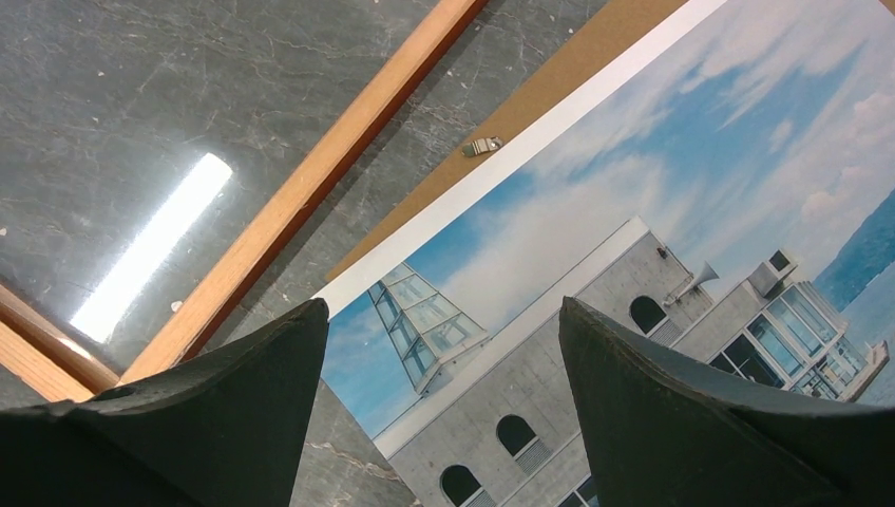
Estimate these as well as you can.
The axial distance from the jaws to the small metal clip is 12.5cm.
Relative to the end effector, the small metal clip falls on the right.
